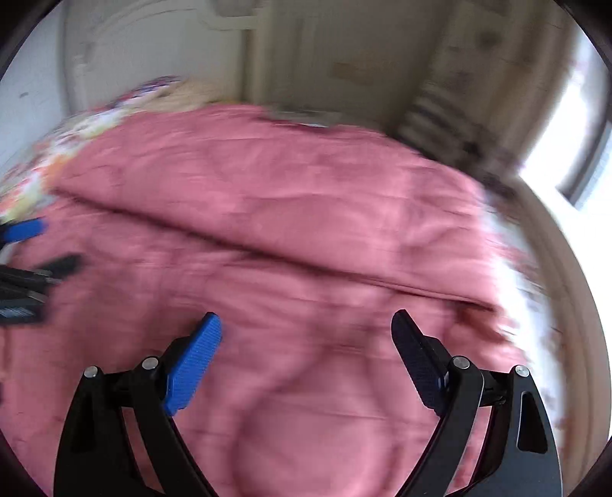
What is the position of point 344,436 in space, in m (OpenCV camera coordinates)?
(0.019, 0.093, 0.091)

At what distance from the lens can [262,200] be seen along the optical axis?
0.154 meters

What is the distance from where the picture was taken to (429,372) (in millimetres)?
70

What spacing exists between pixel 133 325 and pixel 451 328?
8.14 inches

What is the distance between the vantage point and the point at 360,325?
134 mm

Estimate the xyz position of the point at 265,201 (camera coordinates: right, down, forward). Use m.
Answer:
(-0.028, -0.034, 0.154)

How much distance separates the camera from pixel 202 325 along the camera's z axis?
0.313 feet

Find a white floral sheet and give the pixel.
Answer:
(516, 275)

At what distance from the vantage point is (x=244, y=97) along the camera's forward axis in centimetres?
87.9

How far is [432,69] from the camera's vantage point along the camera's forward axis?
49.8 cm

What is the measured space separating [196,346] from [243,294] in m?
0.058

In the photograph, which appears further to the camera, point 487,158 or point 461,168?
point 461,168

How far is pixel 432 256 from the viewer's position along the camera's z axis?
153 mm

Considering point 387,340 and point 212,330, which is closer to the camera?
point 212,330

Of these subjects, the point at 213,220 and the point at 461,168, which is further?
the point at 461,168

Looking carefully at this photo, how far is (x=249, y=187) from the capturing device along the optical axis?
0.159 meters

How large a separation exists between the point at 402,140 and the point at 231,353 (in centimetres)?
79.8

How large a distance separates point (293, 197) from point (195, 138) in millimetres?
128
